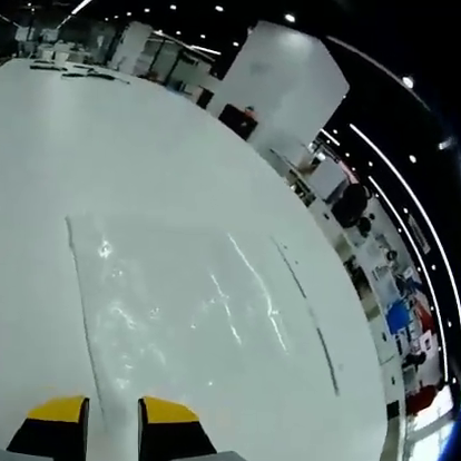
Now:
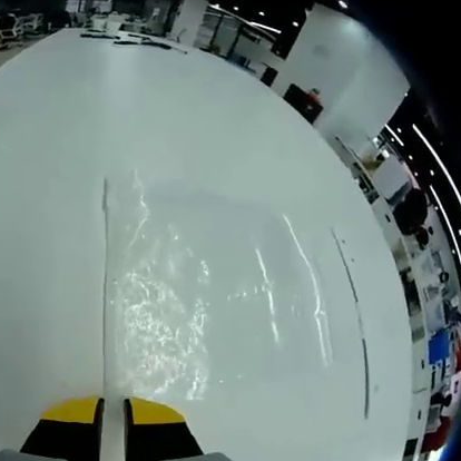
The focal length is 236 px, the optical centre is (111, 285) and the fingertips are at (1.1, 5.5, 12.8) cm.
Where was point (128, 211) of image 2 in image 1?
[93, 247]
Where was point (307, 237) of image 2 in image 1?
[251, 249]
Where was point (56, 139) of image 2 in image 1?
[15, 175]
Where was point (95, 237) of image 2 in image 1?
[66, 273]
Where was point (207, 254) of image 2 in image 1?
[166, 276]
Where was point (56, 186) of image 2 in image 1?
[22, 224]
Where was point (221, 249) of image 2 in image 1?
[177, 270]
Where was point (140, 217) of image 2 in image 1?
[104, 251]
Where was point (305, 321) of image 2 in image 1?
[261, 321]
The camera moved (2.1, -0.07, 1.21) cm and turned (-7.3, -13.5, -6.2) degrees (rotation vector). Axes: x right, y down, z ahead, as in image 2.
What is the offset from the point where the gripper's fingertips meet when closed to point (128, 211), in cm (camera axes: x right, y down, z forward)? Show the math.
In image 1: (93, 247)
Lens distortion: small
Corrected for the turn = (93, 247) rotated by (7.3, 13.5, 6.2) degrees = (155, 216)
Shift in x = 155 - 128 = 27 px
Pixels from centre = 155 - 111 = 44 px
Depth = (focal length * move right - pixels from centre * move ahead) / shift = (236 * 2.1 - 44 * 1.21) / 27 = (495.6 - 53.24) / 27 = 442.36 / 27 = 16.4 cm
Right of the camera ~ 1.2 cm
Down from the camera ~ -5.4 cm
Offset = (right, down, depth) - fingertips = (1.2, -5.4, 16.4) - (1.1, 5.5, 12.8) = (0.1, -10.9, 3.6) cm
Is that point where the fingertips would close? no
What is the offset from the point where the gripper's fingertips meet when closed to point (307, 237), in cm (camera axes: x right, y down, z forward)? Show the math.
In image 1: (251, 249)
Lens distortion: too large to triangulate
Depth ~ 20.8 cm
Right of the camera ~ 23.9 cm
Down from the camera ~ -5.8 cm
Offset = (right, down, depth) - fingertips = (23.9, -5.8, 20.8) - (1.1, 5.5, 12.8) = (22.8, -11.3, 8.0) cm
Is that point where the fingertips would close? no
